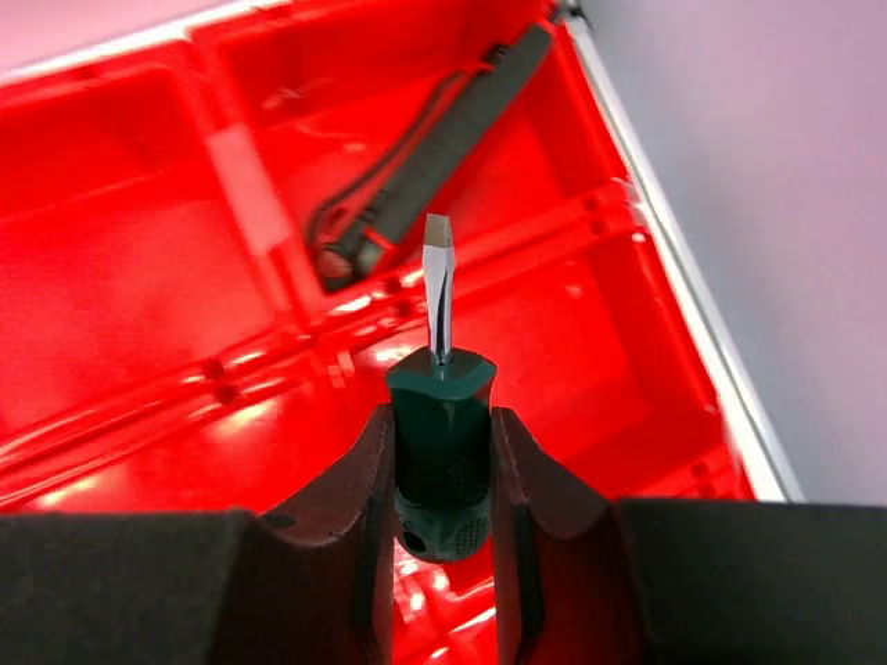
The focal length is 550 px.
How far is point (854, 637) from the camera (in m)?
0.030
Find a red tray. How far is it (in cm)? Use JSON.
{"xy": [183, 370], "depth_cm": 19.3}
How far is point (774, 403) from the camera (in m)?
0.340
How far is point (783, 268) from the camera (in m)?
0.303
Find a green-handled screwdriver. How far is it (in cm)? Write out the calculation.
Location: (438, 387)
Opposite edges: (388, 386), (489, 389)
Apparent size = √((489 - 388)² + (389 - 386)²) = 101 px
True size ≈ 2.3 cm
Distance = focal length · true size / apparent size = 550 · 2.3 / 101 = 12.5 cm
